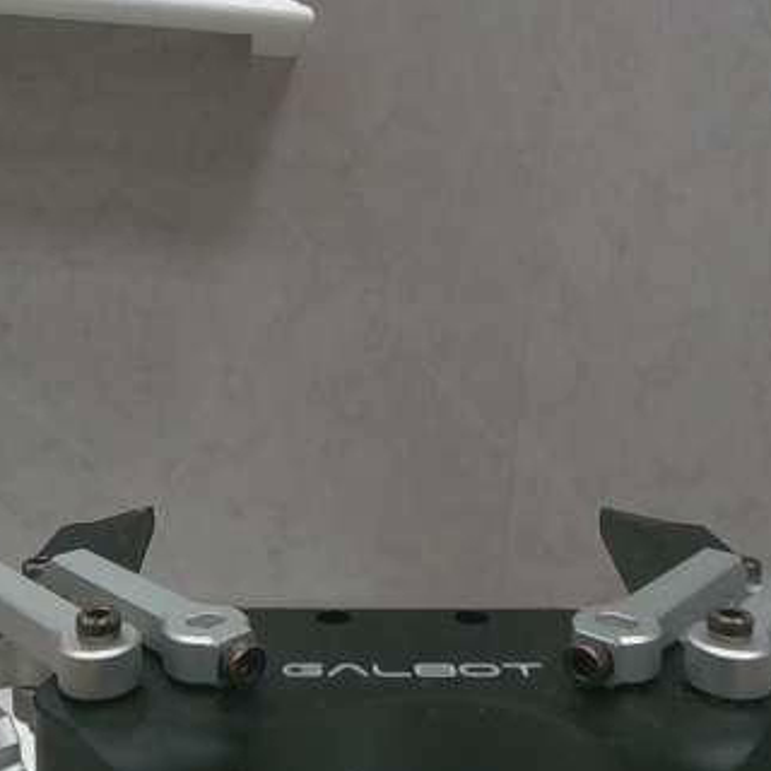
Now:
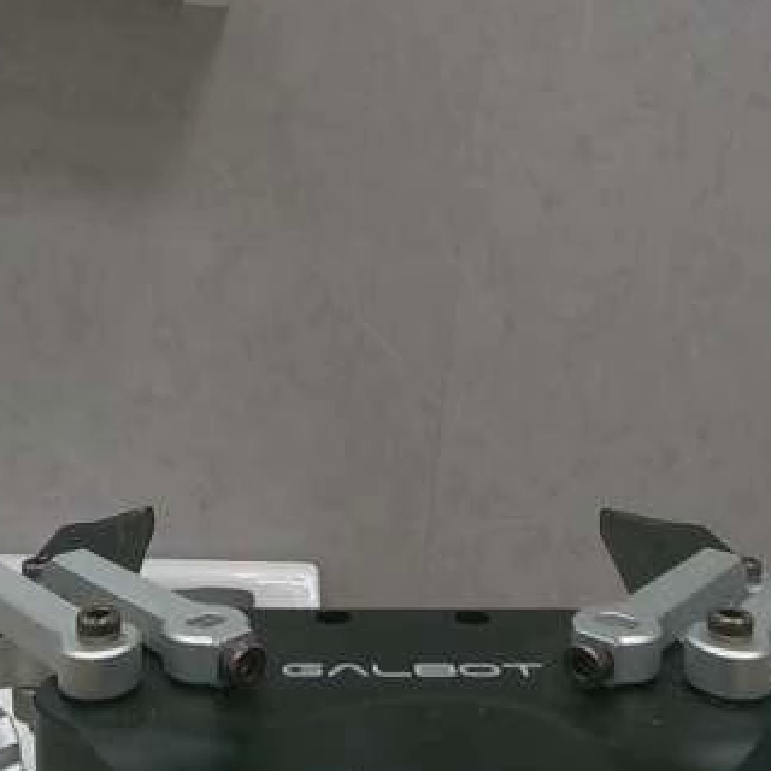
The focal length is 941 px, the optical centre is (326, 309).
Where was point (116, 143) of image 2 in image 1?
[186, 195]
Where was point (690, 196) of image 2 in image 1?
[768, 238]
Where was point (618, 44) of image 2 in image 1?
[692, 85]
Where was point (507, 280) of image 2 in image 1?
[579, 326]
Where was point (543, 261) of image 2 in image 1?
[616, 306]
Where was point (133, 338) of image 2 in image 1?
[203, 388]
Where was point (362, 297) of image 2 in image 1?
[432, 345]
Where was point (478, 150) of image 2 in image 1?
[549, 195]
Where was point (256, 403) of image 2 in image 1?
[326, 452]
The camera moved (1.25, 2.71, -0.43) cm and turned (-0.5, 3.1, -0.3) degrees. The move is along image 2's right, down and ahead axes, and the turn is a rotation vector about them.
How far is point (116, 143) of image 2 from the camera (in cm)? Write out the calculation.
In image 1: (186, 195)
Lens distortion: small
With the camera's turn undone = (186, 195) rotated by (0.5, -3.1, 0.3) degrees = (134, 185)
Disparity in y = 185 − 143 = 42 px
Pixels from centre = 185 − 309 = -124 px
Depth = (focal length × move down − pixels from centre × move ahead) ÷ disparity = (941 × 2.71 − (-124) × (-0.43)) ÷ 42 = (2550.11 − 53.32) ÷ 42 = 2496.79 ÷ 42 = 59.4 cm
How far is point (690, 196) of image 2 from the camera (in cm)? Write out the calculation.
In image 1: (768, 238)
Lens distortion: small
With the camera's turn undone = (768, 238) rotated by (0.5, -3.1, 0.3) degrees = (708, 234)
Disparity in y = 234 − 196 = 38 px
Pixels from centre = 234 − 309 = -75 px
Depth = (focal length × move down − pixels from centre × move ahead) ÷ disparity = (941 × 2.71 − (-75) × (-0.43)) ÷ 38 = (2550.11 − 32.25) ÷ 38 = 2517.86 ÷ 38 = 66.3 cm
